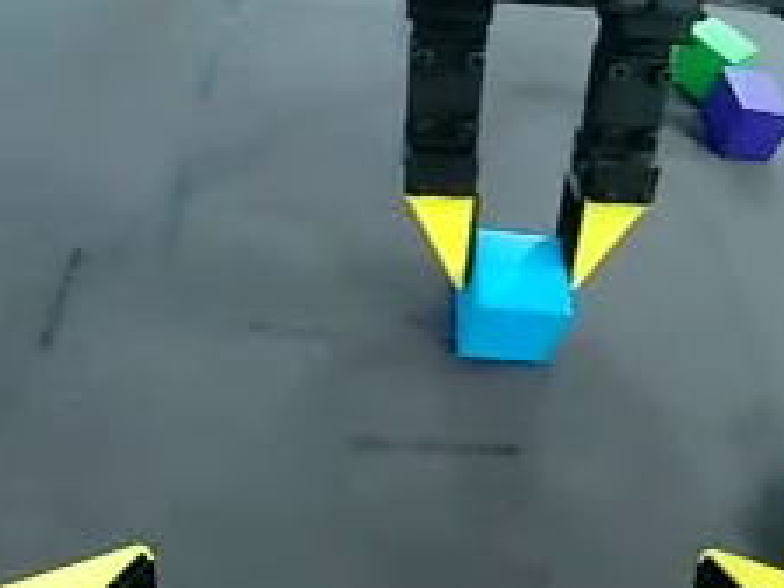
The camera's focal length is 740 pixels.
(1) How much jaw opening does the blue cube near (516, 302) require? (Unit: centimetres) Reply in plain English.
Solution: The physical width of the blue cube near (516, 302) comes out to 3.5 centimetres.
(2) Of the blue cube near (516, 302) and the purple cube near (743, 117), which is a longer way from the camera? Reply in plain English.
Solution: Comparing the purple cube near (743, 117) and the blue cube near (516, 302), the more distant object is the purple cube.
